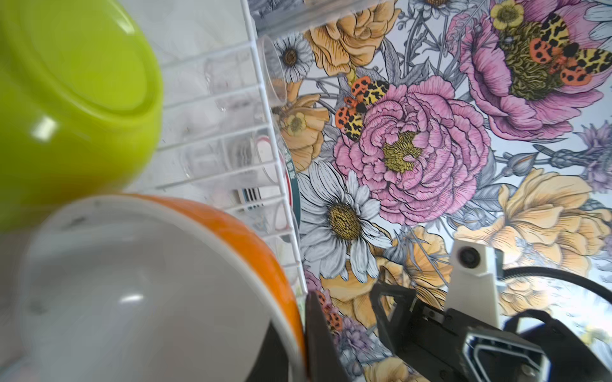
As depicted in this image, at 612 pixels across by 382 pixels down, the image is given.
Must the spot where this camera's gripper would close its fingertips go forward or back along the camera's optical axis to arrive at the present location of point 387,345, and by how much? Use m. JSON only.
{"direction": "forward", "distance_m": 0.138}

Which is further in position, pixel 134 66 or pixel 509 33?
pixel 509 33

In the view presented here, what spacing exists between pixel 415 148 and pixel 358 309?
0.45 m

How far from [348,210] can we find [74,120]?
57.5 cm

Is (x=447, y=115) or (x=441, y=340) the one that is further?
(x=447, y=115)

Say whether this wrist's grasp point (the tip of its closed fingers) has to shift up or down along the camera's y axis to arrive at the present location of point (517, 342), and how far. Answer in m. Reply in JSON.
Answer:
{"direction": "down", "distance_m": 0.060}

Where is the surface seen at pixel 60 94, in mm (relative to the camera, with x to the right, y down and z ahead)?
(-74, -26, 67)

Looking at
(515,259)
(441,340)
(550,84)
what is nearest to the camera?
(441,340)

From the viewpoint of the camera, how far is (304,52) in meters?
0.58

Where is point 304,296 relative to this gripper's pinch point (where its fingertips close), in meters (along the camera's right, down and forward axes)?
(0.005, 0.032, 0.075)

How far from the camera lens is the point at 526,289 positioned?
0.52 m

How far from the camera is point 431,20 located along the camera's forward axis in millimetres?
505

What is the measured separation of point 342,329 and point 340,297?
97mm

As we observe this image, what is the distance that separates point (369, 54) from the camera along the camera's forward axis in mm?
543

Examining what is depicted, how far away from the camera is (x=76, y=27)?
74 millimetres

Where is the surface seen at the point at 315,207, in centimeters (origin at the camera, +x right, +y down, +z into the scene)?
(4.9, 6.2, 61.9)

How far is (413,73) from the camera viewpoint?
525 millimetres

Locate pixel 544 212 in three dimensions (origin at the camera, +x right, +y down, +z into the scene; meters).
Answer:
(0.567, 0.061, 0.495)

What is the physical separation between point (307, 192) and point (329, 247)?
0.531ft

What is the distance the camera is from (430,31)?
508 mm

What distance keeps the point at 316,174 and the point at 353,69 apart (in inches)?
10.76

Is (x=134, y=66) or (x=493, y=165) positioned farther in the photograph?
(x=493, y=165)

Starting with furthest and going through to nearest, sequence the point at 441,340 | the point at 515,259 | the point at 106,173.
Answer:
1. the point at 515,259
2. the point at 441,340
3. the point at 106,173

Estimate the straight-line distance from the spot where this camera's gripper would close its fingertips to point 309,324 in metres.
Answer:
0.02

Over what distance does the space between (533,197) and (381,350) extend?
53.2 centimetres

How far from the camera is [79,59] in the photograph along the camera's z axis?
0.07 meters

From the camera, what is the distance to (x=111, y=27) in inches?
3.38
